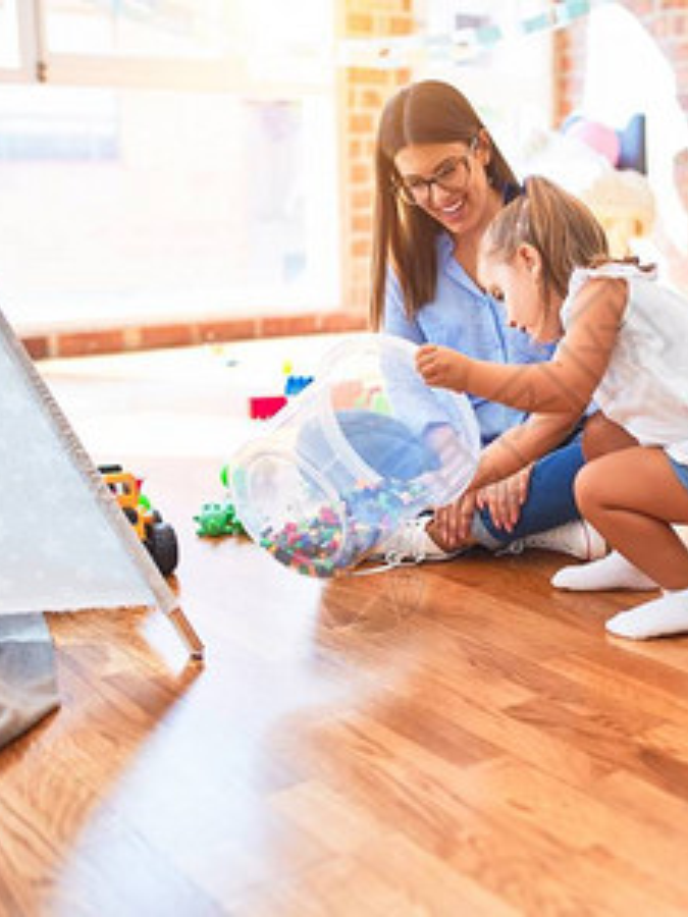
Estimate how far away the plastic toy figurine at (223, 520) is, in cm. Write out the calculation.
Endpoints: (195, 531), (245, 531)
Actual size ≈ 6.9 cm
Size in pixels = 245 − 195 = 50 px
Focal length ≈ 1270 px
Depth = focal length × actual size / size in pixels = 1270 × 6.9 / 50 = 175.3 cm
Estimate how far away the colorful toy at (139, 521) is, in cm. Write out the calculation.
Endpoints: (102, 464), (173, 576)
Actual size ≈ 16.0 cm
Size in pixels = √((173 − 102)² + (576 − 464)²) = 133 px
Depth = focal length × actual size / size in pixels = 1270 × 16.0 / 133 = 152.8 cm
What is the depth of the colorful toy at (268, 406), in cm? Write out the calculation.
Endpoints: (247, 404), (287, 402)
Actual size ≈ 7.6 cm
Size in pixels = √((287 − 247)² + (404 − 402)²) = 40 px
Depth = focal length × actual size / size in pixels = 1270 × 7.6 / 40 = 241.3 cm
